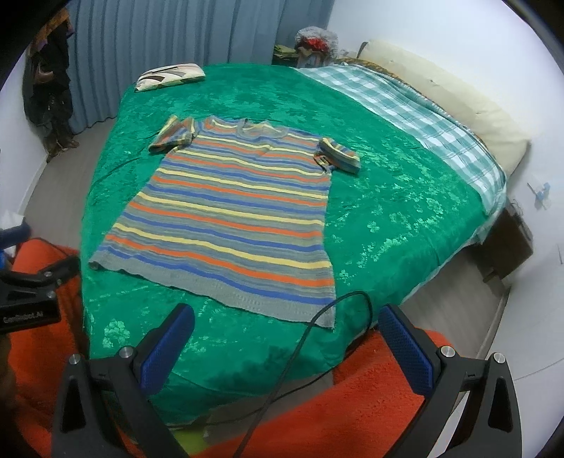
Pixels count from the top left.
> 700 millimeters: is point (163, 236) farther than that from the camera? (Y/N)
N.
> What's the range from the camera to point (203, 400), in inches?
That's 7.5 inches.
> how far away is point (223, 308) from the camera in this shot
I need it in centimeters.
24.6 centimeters or so.
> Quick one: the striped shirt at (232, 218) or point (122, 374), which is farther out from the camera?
The striped shirt at (232, 218) is the farther one.
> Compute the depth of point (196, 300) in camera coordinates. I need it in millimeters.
The camera is 247 millimeters from point (196, 300).
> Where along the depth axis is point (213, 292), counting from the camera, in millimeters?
255 millimeters from the camera.
